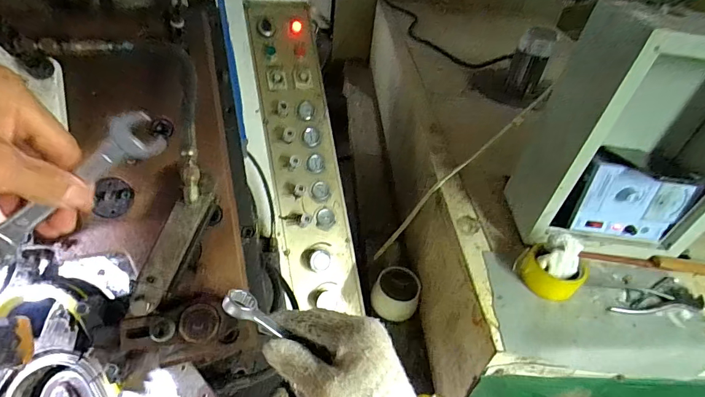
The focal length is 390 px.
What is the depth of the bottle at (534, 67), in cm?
128.6
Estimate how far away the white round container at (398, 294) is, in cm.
97.5
